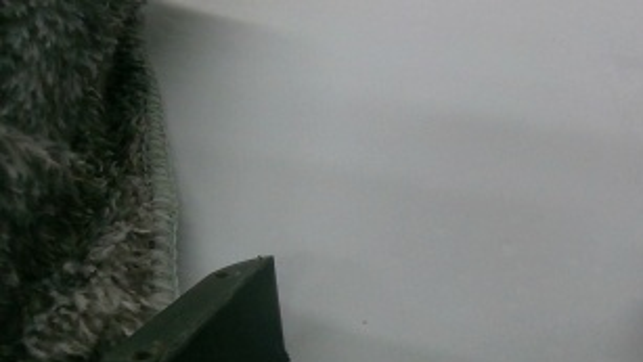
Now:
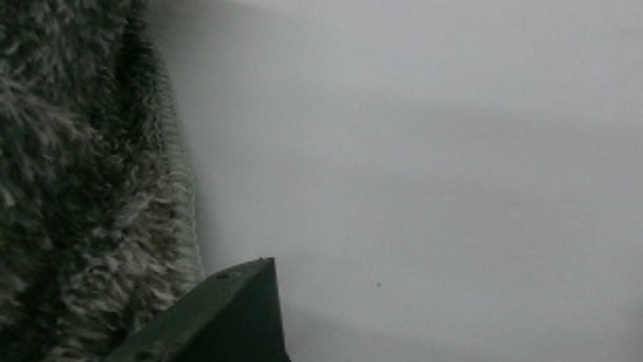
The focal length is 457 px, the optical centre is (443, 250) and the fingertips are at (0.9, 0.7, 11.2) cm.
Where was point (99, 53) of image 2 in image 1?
[86, 74]
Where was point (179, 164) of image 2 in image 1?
[163, 190]
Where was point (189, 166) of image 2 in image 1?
[174, 191]
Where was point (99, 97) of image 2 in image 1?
[84, 119]
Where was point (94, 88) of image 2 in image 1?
[78, 110]
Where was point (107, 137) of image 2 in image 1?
[91, 160]
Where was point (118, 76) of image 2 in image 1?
[107, 96]
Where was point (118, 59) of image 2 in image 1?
[108, 78]
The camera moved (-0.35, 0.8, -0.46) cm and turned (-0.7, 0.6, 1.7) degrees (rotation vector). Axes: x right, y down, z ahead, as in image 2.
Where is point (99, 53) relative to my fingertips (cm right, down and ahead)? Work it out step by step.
Match in image 1: (86, 74)
Lens distortion: small
Corrected for the turn = (86, 74) rotated by (0.7, -0.6, -1.7) degrees = (71, 77)
Disparity in x = 71 - 99 = -28 px
Pixels from centre = 71 - 443 = -372 px
Depth = (focal length · move right - pixels from centre · move ahead) / disparity = (457 · (-0.35) - (-372) · (-0.46)) / (-28) = (-159.95 - 171.12) / (-28) = -331.07 / (-28) = 11.8 cm
Right of the camera ≈ -9.0 cm
Down from the camera ≈ -5.2 cm
Offset = (right, down, depth) - fingertips = (-9.0, -5.2, 11.8) - (0.9, 0.7, 11.2) = (-9.9, -5.9, 0.6) cm
Would closing now pinch that exact spot? no
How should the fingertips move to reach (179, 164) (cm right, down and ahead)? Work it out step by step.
Match in image 1: (163, 190)
Lens distortion: small
Corrected for the turn = (163, 190) rotated by (0.7, -0.6, -1.7) degrees = (154, 192)
Disparity in y = 192 - 164 = 28 px
Pixels from centre = 192 - 250 = -58 px
Depth = (focal length · move down - pixels from centre · move ahead) / disparity = (457 · 0.8 - (-58) · (-0.46)) / 28 = (365.6 - 26.68) / 28 = 338.92 / 28 = 12.1 cm
Right of the camera = (x - centre x) · depth / focal length = (179 - 443) · 12.1 / 457 = -7.0 cm
Down from the camera = (y - centre y) · depth / focal length = (164 - 250) · 12.1 / 457 = -2.3 cm
Offset = (right, down, depth) - fingertips = (-7.0, -2.3, 12.1) - (0.9, 0.7, 11.2) = (-7.9, -3.0, 0.9) cm
Would closing now pinch that exact spot? no
